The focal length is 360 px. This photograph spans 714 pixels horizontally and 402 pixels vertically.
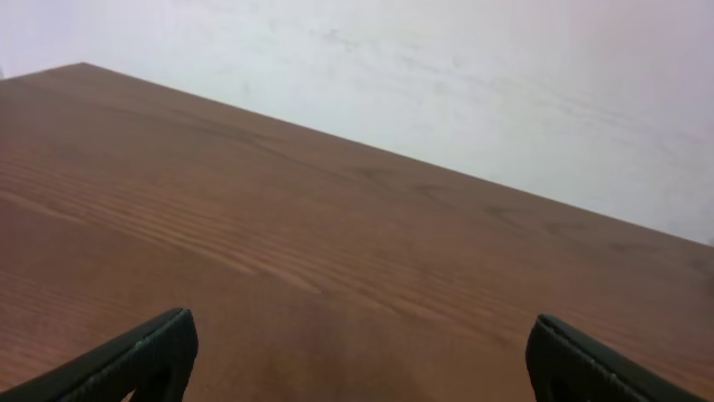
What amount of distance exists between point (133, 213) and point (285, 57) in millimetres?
355

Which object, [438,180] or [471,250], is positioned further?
[438,180]

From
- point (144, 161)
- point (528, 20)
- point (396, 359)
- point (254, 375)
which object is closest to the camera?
point (254, 375)

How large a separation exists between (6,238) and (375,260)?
316 mm

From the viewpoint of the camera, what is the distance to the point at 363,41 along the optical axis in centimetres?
56.0

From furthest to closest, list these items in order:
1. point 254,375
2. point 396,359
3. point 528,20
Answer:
point 528,20 → point 396,359 → point 254,375

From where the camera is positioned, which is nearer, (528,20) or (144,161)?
(144,161)

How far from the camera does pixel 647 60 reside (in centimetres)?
52.1

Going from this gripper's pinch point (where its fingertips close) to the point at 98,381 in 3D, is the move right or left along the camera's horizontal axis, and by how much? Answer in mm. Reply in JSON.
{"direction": "left", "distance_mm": 44}

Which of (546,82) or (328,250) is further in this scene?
(546,82)

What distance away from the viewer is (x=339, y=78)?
590mm

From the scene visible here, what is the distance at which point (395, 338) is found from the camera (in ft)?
0.99

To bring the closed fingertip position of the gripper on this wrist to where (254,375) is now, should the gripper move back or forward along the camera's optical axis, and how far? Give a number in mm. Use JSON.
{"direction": "forward", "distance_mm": 152}

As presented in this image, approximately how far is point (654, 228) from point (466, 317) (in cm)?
52.4

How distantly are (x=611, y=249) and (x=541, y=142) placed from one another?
19.5 cm

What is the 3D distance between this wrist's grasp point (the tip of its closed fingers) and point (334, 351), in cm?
20.1

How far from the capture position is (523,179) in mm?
630

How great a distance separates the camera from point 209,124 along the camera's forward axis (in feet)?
1.80

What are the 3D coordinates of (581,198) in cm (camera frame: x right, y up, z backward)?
(39.1, 0.6, -63.4)

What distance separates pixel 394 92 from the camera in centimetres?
59.0

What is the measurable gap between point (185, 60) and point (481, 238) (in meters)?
0.55

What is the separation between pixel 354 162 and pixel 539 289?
30.6 cm

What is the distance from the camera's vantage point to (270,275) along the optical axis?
327mm

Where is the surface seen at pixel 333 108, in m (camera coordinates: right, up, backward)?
(-0.046, 0.158, -0.616)

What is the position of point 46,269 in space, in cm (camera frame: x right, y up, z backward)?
(-24.1, -5.2, -27.5)

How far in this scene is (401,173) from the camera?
1.852 feet

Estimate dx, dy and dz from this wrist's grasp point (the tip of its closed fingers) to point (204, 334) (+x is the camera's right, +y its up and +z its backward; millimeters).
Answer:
(-112, -63, -168)
